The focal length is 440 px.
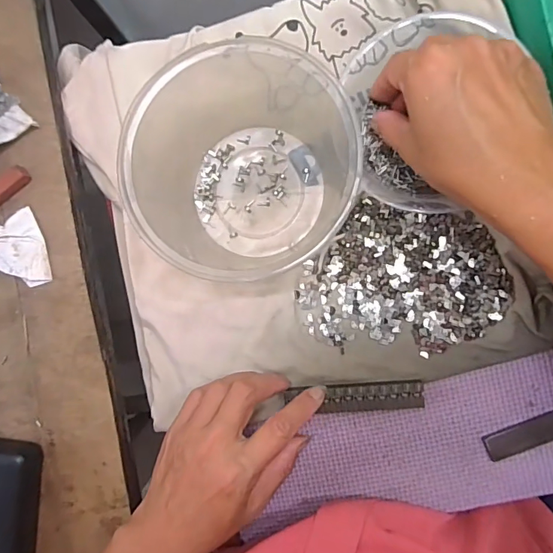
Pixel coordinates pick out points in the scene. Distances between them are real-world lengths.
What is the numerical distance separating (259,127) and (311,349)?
173 millimetres

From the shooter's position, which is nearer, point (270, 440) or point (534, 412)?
point (270, 440)

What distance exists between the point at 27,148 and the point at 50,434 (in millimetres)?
207

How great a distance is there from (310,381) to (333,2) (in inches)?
11.02

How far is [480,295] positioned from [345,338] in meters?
0.097

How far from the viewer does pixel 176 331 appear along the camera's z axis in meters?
0.335

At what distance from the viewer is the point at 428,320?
12.31 inches

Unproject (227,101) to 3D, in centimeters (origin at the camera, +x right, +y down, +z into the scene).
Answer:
(-3.5, -12.5, 32.4)

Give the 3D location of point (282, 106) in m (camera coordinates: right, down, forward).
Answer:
(0.004, -0.128, 0.339)

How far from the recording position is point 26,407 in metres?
0.323

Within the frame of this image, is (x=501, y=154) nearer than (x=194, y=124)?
Yes

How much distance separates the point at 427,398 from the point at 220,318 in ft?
0.532

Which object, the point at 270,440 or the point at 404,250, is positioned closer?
the point at 270,440

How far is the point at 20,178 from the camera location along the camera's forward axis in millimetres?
310

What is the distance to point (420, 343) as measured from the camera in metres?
0.315

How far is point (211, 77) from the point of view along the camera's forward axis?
1.021 ft

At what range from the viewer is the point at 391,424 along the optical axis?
324 millimetres

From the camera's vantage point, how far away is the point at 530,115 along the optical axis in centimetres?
21.7

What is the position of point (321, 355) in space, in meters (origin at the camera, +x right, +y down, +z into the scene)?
(0.033, 0.058, 0.325)

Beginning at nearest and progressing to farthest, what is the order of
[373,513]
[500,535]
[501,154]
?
[501,154]
[373,513]
[500,535]

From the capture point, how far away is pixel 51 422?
0.323m

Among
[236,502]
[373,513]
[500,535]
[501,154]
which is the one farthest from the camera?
[500,535]

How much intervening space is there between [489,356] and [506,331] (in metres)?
0.021
